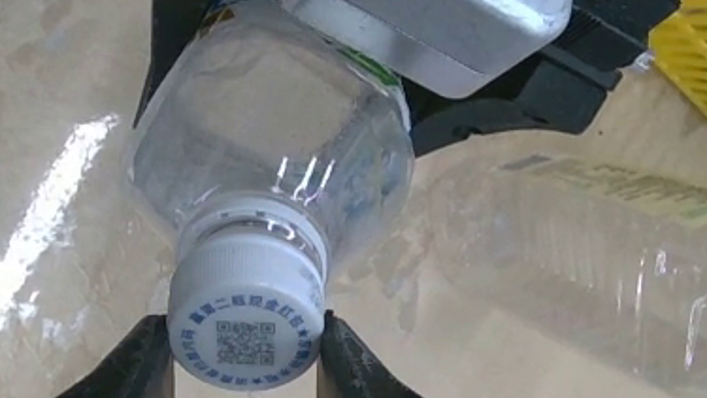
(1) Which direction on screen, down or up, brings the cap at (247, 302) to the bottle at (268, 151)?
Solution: up
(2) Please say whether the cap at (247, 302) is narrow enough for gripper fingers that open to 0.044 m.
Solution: yes
